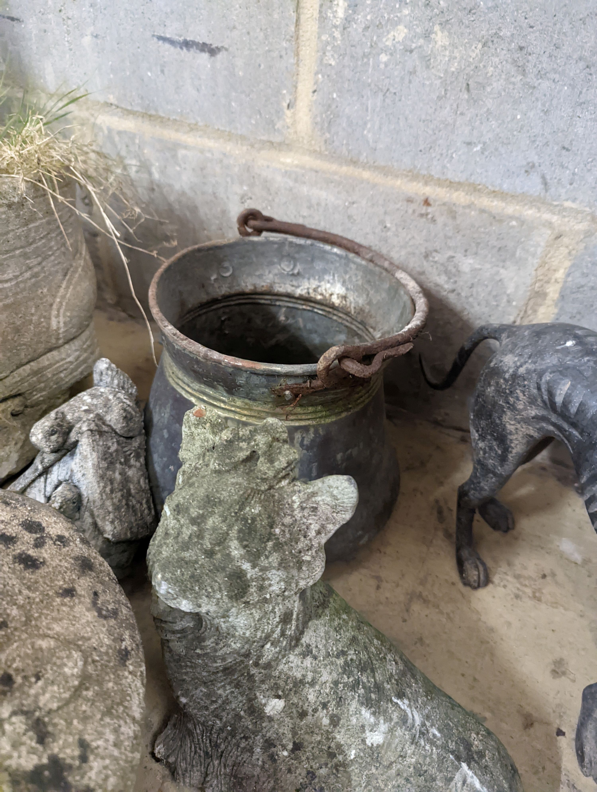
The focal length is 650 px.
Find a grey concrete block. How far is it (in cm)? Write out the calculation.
Position in the image: (357, 210)
Edge pixels: (104, 143), (522, 302)
Span in pixels = sqrt((522 - 104)^2 + (302 - 143)^2) = 447 px
True span ≈ 41.7 cm
Distance from the camera = focal length * true span / span in pixels = 650 * 41.7 / 447 = 60.6 cm
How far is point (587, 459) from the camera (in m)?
0.440
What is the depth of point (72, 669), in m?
0.310
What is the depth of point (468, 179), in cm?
53.5
